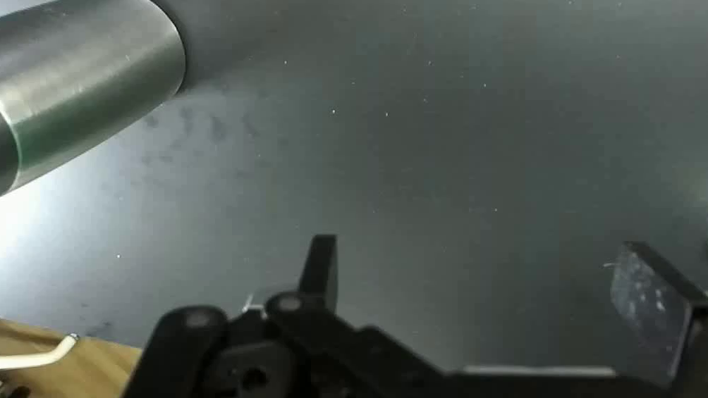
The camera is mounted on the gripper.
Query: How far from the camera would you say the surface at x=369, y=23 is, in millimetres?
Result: 415 mm
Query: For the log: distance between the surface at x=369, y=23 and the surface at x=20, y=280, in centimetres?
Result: 47.5 cm
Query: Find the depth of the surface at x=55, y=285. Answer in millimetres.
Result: 588 mm
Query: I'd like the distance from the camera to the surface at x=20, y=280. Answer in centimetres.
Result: 58.9 cm
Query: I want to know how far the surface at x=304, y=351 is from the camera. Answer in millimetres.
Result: 101 mm
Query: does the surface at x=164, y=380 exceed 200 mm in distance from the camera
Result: no
